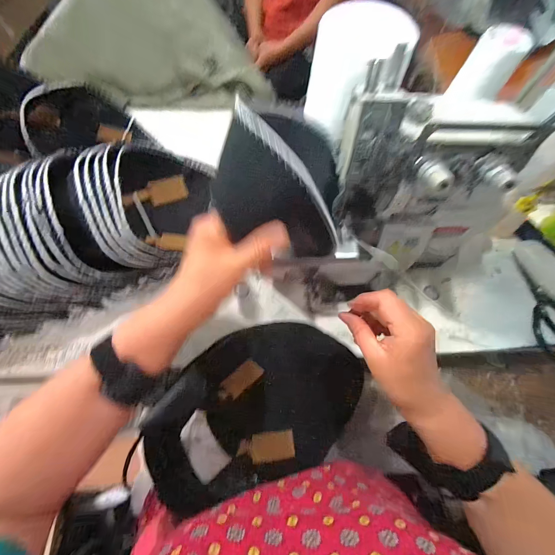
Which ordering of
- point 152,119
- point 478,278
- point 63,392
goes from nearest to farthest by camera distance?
point 63,392
point 478,278
point 152,119

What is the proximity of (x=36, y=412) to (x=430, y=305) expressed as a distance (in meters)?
0.484

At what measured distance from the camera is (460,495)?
262 mm

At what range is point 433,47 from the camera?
891mm

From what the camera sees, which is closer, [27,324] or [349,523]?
[349,523]

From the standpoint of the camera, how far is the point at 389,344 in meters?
0.269

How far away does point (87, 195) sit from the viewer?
0.301 m

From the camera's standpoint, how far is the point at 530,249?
1.520 feet

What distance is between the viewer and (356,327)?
0.978ft

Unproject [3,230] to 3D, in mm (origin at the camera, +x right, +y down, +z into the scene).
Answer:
(-279, -47, 279)

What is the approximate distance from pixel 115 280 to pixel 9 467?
19.6cm

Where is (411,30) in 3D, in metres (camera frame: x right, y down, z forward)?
(0.206, -0.381, 0.423)

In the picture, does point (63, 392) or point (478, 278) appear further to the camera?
point (478, 278)

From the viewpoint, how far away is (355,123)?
0.887 feet

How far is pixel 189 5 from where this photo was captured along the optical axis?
47.2cm

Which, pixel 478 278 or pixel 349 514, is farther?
pixel 478 278

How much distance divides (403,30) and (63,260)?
574mm

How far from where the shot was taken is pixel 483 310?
1.413 ft

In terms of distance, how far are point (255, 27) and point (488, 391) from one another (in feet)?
4.228

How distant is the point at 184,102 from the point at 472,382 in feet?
2.541

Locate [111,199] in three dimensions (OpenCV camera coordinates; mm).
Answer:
(-185, -87, 306)

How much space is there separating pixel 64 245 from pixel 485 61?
663 millimetres

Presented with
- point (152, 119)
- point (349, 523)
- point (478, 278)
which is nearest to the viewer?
point (349, 523)
